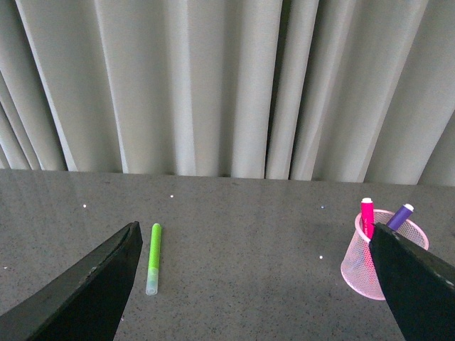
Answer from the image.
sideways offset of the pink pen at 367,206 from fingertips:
17.3 cm right
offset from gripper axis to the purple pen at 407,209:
22.9 cm right; 15.6 cm down
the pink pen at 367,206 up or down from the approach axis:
down
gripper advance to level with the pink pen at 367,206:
22.0 cm
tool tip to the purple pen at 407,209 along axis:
22.0 cm
